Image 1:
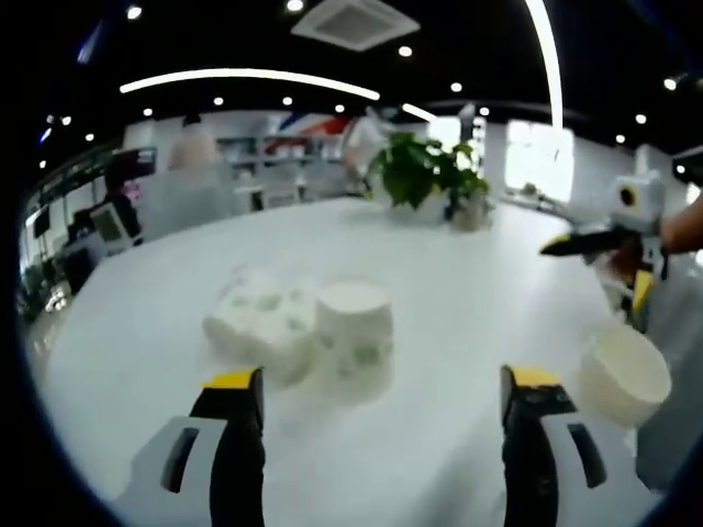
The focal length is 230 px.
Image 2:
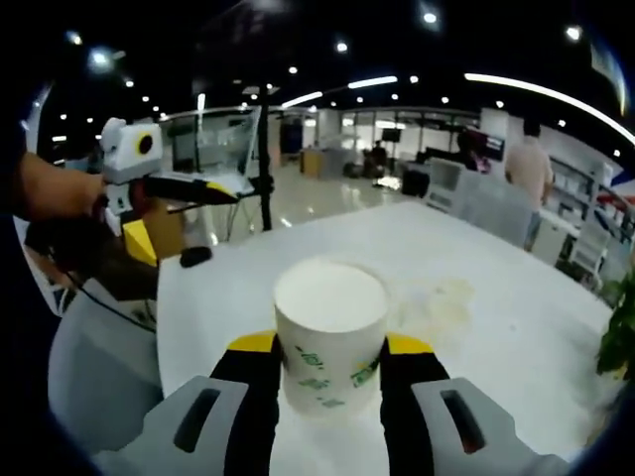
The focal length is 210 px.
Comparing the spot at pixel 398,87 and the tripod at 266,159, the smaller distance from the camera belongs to the tripod at 266,159.
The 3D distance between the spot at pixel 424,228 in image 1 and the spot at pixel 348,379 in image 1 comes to 580 millimeters.
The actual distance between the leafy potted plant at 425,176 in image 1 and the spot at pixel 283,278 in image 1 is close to 491 millimeters.
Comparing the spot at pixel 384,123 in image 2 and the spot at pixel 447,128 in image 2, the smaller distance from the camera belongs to the spot at pixel 447,128 in image 2.
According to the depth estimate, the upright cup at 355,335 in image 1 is 145 millimeters from the camera.
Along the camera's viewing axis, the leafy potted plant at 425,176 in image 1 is 630 millimeters out.
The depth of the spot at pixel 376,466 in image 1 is 113 millimeters.
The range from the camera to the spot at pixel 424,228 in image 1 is 680 millimeters.
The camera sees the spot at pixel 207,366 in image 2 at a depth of 241 millimeters.
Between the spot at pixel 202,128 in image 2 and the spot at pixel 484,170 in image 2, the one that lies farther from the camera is the spot at pixel 202,128 in image 2.
